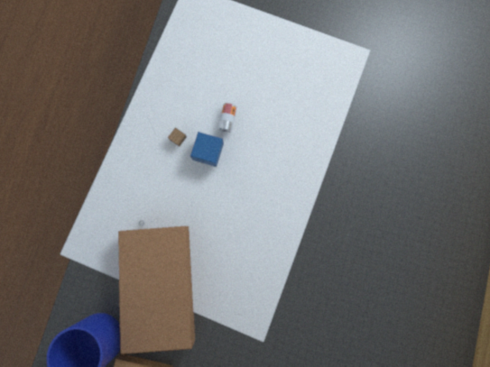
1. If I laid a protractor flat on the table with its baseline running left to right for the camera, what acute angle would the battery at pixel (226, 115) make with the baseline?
~79 degrees
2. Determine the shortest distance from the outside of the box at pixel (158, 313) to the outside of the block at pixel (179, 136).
~15 centimeters
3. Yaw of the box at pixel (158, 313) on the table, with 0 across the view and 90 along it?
~86 degrees
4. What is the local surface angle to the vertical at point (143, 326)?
~90 degrees
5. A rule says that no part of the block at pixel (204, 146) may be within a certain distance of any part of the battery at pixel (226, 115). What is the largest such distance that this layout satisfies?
~2 centimeters
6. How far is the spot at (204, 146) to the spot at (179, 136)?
~6 centimeters
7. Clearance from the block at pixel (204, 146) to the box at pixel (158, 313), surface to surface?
~12 centimeters
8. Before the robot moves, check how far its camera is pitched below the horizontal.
~83 degrees
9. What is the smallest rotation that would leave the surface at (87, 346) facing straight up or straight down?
~0 degrees
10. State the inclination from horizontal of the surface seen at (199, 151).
~0 degrees
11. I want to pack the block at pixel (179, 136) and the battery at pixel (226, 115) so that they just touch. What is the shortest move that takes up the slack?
~6 centimeters
